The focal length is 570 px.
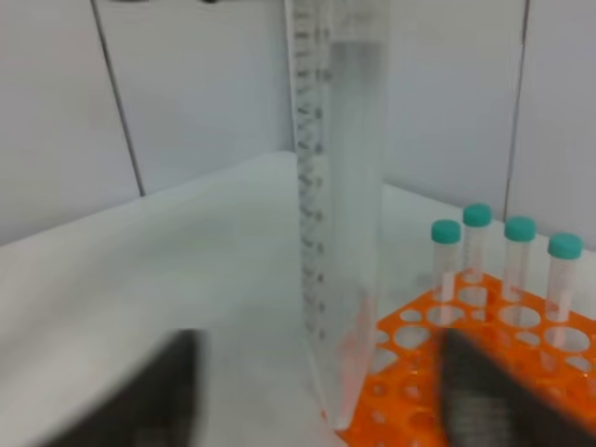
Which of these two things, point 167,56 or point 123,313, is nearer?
point 123,313

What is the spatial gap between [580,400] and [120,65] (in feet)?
1.920

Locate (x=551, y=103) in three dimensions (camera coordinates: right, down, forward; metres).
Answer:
(0.239, -0.115, 0.545)

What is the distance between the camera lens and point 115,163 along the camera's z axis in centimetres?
71.9

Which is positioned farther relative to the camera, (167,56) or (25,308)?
(167,56)

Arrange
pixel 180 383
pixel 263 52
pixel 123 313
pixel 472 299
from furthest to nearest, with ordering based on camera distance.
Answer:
pixel 263 52
pixel 123 313
pixel 472 299
pixel 180 383

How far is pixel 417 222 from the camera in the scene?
25.75 inches

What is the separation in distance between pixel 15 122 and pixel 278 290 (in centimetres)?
35.0

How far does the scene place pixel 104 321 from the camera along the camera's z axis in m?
0.521

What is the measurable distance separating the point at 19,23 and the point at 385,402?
0.528 meters

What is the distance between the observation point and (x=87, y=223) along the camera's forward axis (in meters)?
0.707

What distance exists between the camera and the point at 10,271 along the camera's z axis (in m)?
0.616

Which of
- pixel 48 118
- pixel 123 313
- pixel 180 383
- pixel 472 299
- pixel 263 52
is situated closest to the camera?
pixel 180 383

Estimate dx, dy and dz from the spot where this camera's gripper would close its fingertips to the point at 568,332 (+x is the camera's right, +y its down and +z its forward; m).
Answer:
(0.186, 0.046, 0.283)

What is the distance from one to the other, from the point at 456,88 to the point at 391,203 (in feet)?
0.513

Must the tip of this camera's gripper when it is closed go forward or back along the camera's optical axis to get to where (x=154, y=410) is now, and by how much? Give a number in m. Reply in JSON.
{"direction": "back", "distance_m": 0.035}

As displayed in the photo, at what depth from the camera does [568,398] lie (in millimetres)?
350

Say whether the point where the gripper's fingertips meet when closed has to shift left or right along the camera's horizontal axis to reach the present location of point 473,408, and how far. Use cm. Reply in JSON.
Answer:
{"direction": "right", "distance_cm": 2.5}

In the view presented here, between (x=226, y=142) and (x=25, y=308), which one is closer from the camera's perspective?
(x=25, y=308)

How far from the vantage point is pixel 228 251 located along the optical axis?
2.030ft

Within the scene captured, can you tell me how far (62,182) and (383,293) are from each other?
410 mm

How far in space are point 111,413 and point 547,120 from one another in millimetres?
556

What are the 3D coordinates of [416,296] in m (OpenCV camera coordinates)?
(0.107, 0.066, 0.523)

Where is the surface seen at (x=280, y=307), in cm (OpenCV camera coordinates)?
(-1.8, 7.7, 52.1)

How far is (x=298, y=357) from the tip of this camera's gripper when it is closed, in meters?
0.349

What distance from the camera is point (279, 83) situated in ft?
2.759

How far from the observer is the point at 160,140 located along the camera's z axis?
0.748 m
